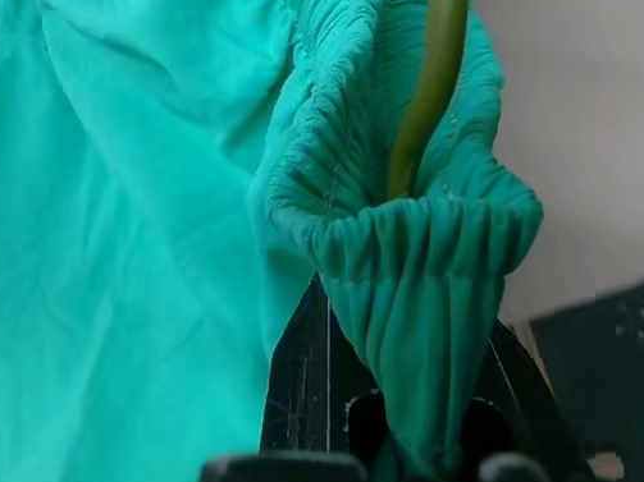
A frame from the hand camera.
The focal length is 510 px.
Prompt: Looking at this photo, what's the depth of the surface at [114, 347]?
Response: The camera is 145 mm from the surface at [114, 347].

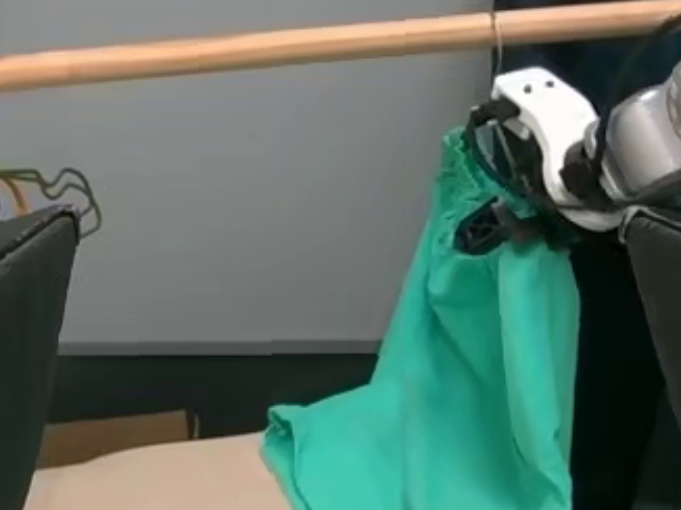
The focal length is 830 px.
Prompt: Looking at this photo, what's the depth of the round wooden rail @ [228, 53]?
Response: The camera is 600 mm from the round wooden rail @ [228, 53].

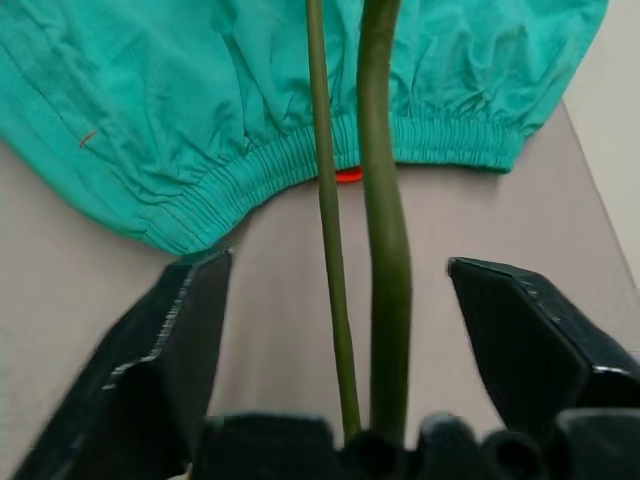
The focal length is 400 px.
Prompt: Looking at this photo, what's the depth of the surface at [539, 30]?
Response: The camera is 257 mm from the surface at [539, 30].

